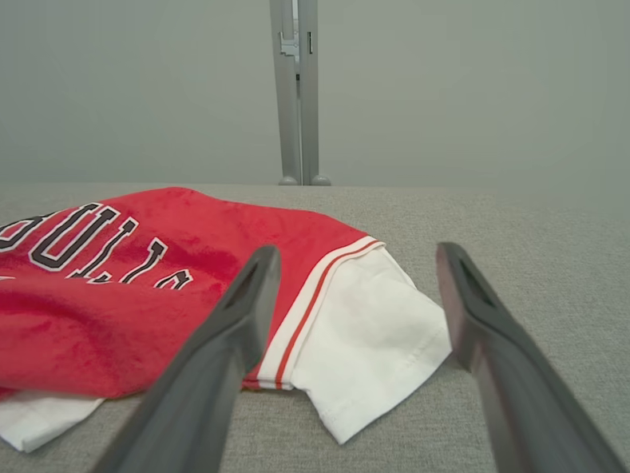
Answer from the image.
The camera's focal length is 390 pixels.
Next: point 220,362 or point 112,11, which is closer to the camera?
point 220,362

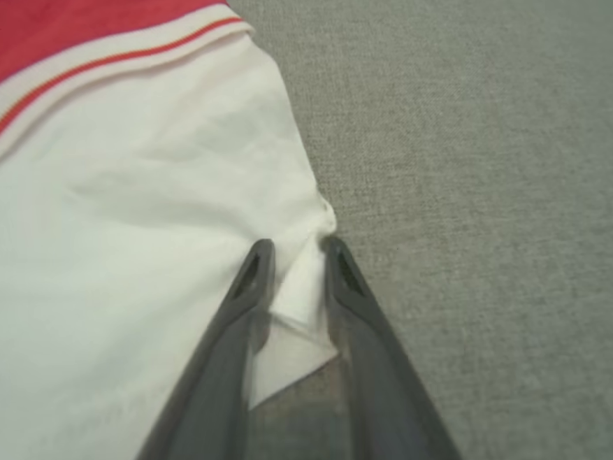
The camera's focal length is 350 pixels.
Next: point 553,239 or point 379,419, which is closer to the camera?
point 379,419

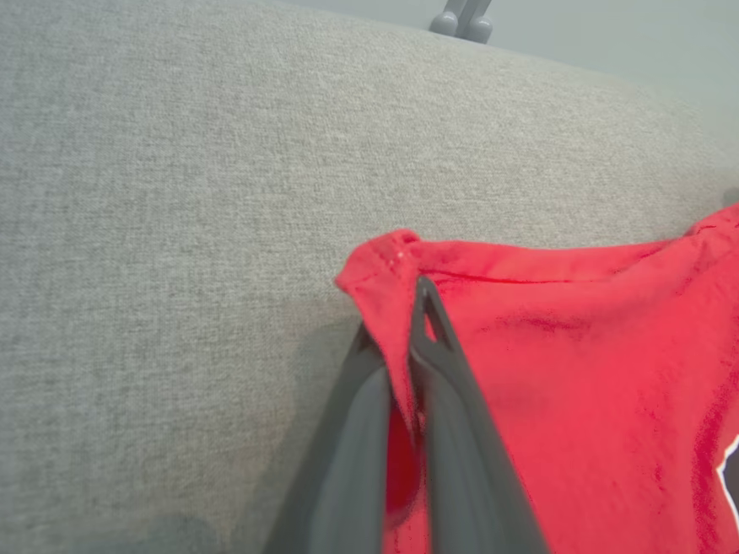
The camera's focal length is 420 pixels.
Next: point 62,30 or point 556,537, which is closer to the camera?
point 556,537

